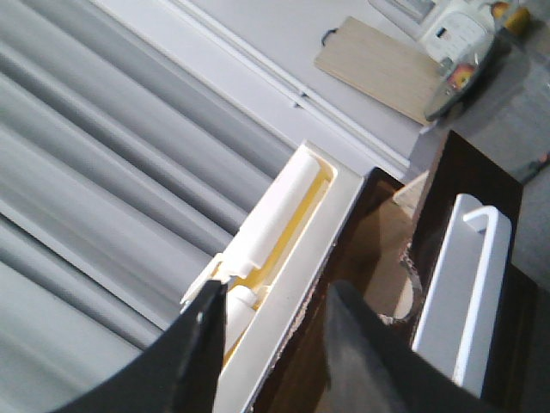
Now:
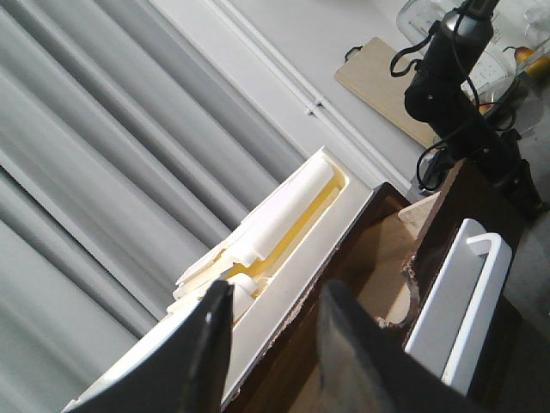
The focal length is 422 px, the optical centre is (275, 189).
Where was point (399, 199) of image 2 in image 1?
[391, 182]
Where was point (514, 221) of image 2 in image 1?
[511, 188]
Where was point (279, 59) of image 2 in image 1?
[256, 56]
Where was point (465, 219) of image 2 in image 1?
[458, 195]
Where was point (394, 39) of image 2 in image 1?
[368, 14]
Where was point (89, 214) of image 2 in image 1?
[90, 243]
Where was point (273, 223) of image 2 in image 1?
[265, 229]
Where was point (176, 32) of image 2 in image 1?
[148, 46]
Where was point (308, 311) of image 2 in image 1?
[313, 315]
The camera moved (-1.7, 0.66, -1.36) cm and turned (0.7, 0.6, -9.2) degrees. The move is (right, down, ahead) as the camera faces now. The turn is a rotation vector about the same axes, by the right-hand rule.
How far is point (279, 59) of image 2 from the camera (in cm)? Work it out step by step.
Match in image 1: (256, 56)
Lens distortion: small
Without the rotation = (256, 56) rotated by (-0.7, -0.6, 9.2) degrees = (273, 60)
Shift in x = 273 − 279 = -6 px, too small to triangulate
Depth ≈ 118.3 cm
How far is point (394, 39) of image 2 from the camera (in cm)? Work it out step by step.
Match in image 1: (368, 14)
Lens distortion: small
Without the rotation = (368, 14) rotated by (-0.7, -0.6, 9.2) degrees = (389, 37)
Shift in x = 389 − 394 = -5 px, too small to triangulate
Depth ≈ 143.8 cm
